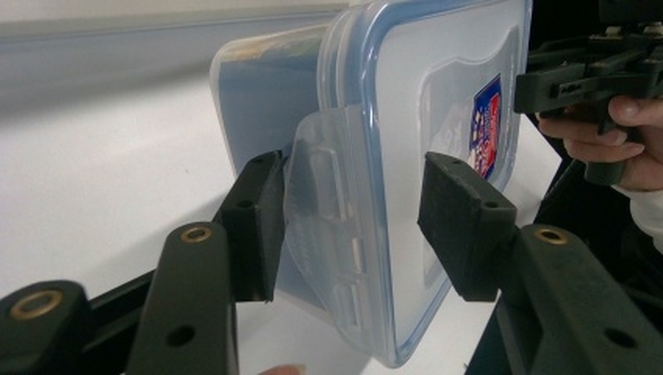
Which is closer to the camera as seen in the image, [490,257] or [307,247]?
[490,257]

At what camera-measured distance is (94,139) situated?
0.560 ft

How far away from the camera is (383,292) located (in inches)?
4.19

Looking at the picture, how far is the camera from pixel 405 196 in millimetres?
116

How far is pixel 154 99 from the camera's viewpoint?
7.82 inches

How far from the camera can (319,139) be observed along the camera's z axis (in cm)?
9.5

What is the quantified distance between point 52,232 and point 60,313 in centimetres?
11.9

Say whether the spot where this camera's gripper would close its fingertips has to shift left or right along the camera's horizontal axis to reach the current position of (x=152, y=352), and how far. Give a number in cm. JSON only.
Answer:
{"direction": "left", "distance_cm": 2.9}

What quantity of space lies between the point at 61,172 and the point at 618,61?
0.307 metres

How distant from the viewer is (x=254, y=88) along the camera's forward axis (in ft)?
0.355

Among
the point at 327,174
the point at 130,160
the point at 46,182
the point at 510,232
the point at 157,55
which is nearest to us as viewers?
the point at 510,232

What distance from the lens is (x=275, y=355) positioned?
0.171 m

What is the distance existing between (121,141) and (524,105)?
9.05 inches

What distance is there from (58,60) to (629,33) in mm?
356

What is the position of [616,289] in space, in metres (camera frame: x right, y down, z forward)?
(0.045, 0.016, 0.053)

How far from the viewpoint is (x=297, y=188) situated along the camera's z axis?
106 millimetres

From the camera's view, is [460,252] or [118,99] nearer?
[460,252]

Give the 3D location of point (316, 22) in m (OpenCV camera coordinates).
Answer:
(-0.014, -0.157, 0.321)

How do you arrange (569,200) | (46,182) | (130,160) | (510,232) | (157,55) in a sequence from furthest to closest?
(569,200) > (157,55) > (130,160) > (46,182) > (510,232)

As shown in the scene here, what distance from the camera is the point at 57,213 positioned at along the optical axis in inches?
5.85

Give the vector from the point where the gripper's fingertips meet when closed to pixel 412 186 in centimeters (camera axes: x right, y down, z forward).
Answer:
(2.4, 0.4, 1.3)

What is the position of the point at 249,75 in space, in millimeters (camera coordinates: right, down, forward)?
(-26, -36, 108)

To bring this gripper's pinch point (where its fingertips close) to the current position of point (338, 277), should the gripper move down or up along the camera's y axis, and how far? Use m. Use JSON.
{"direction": "down", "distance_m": 0.034}

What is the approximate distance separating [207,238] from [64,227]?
0.120 metres

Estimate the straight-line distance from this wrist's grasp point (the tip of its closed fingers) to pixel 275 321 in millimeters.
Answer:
109

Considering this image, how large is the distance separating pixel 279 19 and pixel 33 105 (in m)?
0.191

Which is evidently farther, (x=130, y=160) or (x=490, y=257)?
(x=130, y=160)
